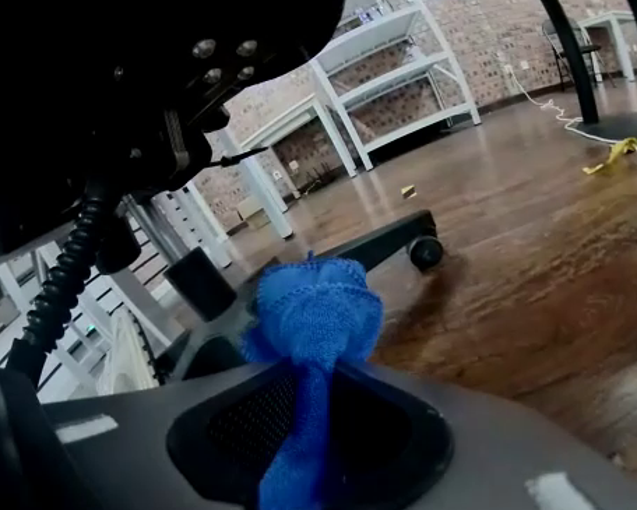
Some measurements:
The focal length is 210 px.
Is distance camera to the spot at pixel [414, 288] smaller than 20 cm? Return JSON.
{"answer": false}

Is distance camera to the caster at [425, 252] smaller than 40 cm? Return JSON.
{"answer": true}

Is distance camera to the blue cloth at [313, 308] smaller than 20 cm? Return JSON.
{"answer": true}

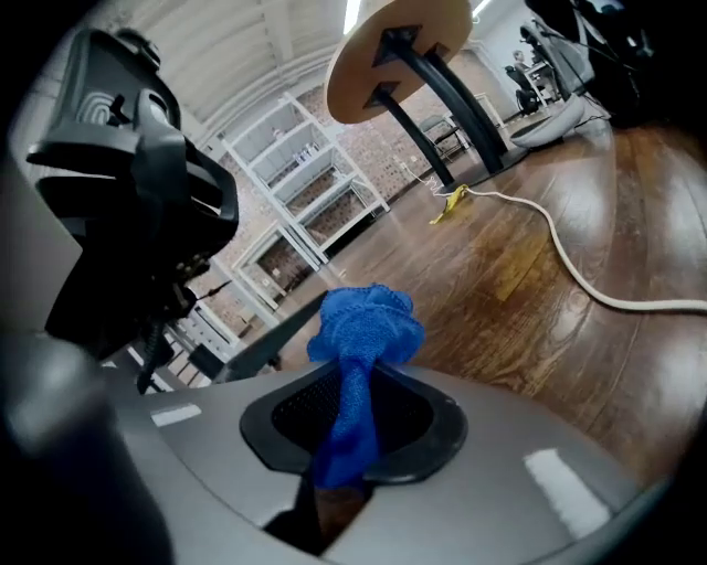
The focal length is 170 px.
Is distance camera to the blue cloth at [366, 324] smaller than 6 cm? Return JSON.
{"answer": false}

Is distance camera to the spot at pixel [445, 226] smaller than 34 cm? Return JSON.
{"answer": false}

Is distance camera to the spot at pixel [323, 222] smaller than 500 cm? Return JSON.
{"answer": true}

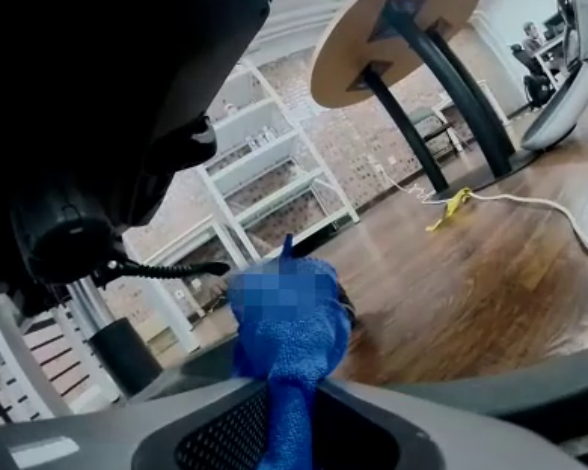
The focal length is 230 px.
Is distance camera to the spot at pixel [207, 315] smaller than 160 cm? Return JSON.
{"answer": false}

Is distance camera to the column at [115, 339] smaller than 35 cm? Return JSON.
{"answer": true}

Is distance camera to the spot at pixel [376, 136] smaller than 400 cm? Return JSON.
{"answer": true}

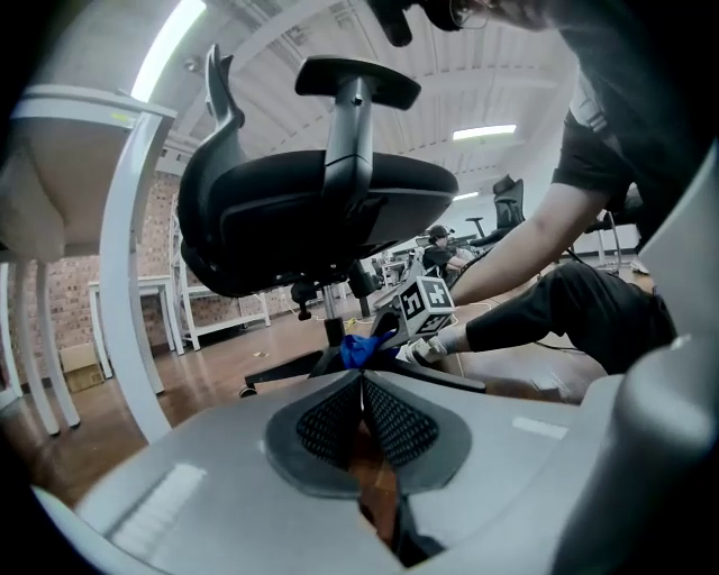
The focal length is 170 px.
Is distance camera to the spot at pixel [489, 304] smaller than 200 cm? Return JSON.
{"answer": true}

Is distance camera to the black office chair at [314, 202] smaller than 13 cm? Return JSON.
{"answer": false}

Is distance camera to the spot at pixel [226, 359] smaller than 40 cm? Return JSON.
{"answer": false}

